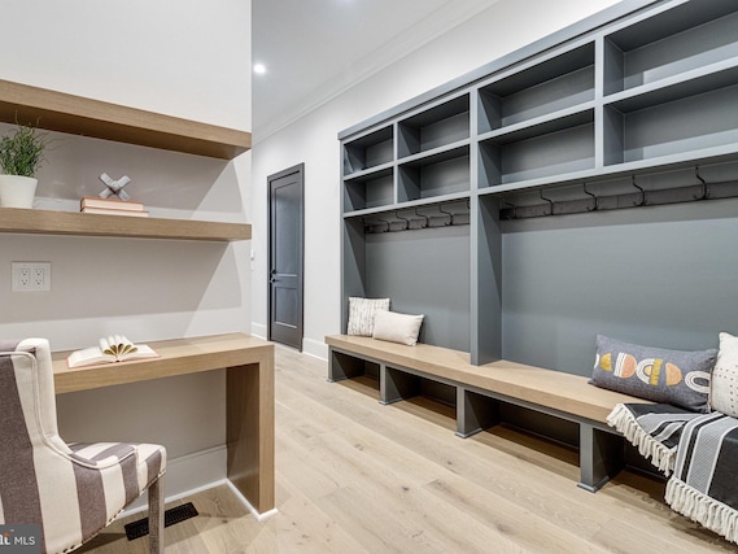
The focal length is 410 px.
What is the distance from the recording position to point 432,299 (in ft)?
11.5

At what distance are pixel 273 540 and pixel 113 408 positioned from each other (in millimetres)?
943

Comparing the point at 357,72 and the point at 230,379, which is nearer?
the point at 230,379

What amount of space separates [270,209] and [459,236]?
3.47 m

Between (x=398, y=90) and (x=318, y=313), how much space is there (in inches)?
101

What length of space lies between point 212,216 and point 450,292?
1.95m

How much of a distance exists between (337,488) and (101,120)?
6.48 ft

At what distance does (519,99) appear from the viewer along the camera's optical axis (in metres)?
2.86

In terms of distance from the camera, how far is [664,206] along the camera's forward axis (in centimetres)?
222

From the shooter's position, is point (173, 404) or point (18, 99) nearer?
point (18, 99)

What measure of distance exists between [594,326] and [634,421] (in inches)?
29.7

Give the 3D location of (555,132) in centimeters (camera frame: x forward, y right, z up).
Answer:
(268, 121, 93)

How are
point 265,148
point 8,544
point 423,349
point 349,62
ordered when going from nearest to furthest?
point 8,544, point 423,349, point 349,62, point 265,148

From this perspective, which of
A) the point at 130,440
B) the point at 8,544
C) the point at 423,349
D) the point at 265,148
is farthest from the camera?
the point at 265,148

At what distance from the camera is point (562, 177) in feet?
7.72

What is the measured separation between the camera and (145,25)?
1.96 m

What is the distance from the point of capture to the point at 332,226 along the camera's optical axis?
459 cm

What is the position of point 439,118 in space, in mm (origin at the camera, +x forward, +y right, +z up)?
(3360, 570, 1289)

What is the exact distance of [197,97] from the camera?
83.5 inches

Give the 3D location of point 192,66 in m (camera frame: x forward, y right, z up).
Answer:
(2.10, -0.90, 1.07)

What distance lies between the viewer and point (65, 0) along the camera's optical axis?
1.79 meters

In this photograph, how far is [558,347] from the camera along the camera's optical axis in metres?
2.66

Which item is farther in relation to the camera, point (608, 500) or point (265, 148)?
point (265, 148)
